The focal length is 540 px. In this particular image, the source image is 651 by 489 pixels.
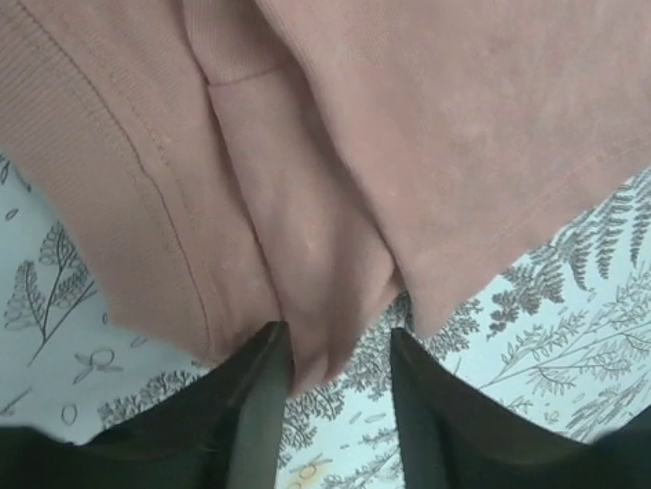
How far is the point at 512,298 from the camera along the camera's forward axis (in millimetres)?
210

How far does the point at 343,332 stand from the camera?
154 millimetres

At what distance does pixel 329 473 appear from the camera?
0.210 m

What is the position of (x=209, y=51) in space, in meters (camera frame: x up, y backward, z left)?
(0.040, -0.116, 0.024)

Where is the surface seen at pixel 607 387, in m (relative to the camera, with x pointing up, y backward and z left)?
(-0.077, -0.281, -0.152)

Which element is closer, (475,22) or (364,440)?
(475,22)

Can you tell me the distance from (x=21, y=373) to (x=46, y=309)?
0.065 feet

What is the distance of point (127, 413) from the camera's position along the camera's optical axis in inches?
6.15

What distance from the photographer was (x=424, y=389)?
9.5 centimetres

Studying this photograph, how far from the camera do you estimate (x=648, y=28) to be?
16.0 cm

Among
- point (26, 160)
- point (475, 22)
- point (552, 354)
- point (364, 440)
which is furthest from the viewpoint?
point (552, 354)

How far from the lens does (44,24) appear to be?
0.329ft

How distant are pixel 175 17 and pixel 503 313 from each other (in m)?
0.160

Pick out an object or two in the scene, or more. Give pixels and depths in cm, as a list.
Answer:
- pink t-shirt (461,115): 14.4 cm

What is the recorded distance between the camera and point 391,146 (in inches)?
5.43

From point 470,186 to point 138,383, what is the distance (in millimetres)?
111

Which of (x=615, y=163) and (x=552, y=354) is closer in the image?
(x=615, y=163)
